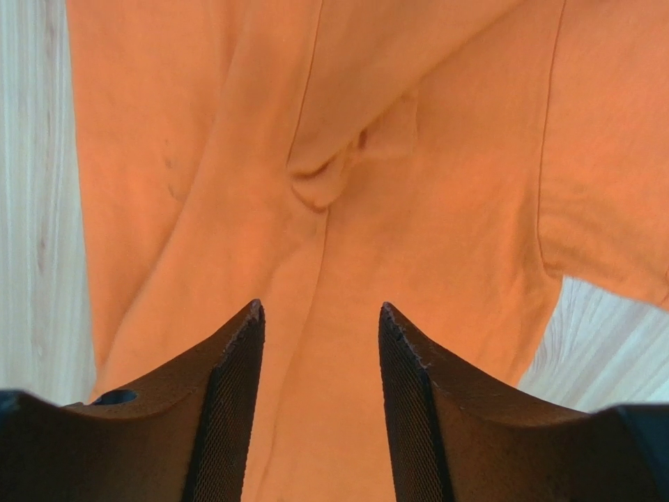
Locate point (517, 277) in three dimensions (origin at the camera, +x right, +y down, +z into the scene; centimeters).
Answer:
(8.4, 1.2, 20.9)

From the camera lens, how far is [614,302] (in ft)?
0.665

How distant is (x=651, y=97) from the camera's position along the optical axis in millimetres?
173

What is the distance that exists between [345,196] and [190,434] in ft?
0.525

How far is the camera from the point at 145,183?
0.244 meters

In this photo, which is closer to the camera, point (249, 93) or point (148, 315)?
point (249, 93)

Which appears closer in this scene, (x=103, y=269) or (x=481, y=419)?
(x=481, y=419)

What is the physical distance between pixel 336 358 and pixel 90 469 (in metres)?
0.210

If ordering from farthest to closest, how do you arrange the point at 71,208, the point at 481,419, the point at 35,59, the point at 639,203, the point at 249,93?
the point at 71,208 > the point at 35,59 > the point at 249,93 > the point at 639,203 > the point at 481,419

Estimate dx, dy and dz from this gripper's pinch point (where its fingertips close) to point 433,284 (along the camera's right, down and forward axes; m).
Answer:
(0.052, -0.004, 0.072)

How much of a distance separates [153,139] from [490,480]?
0.228 metres

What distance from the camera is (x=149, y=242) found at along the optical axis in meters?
0.257

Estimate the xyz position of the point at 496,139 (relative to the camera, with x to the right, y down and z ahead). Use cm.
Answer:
(6.8, -4.7, 19.1)

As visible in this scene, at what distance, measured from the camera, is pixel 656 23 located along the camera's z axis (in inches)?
6.47

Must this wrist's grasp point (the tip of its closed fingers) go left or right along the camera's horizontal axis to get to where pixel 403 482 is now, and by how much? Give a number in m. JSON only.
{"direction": "right", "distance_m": 0.021}

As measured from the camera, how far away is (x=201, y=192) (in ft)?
0.774

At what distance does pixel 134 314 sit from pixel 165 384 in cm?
22.0

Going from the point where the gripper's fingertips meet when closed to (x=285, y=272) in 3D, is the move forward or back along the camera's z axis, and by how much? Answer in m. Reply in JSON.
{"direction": "forward", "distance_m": 0.091}

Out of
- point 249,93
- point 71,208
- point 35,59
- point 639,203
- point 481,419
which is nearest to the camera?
point 481,419

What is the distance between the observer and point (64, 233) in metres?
0.272

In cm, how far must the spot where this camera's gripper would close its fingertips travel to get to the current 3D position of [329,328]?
9.9

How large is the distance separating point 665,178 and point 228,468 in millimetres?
191

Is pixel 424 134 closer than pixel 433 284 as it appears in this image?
Yes

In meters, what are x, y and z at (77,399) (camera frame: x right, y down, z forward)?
(-0.190, 0.109, 0.325)

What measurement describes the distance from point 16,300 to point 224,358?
0.287 metres

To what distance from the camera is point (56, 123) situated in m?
0.246

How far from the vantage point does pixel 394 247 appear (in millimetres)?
220
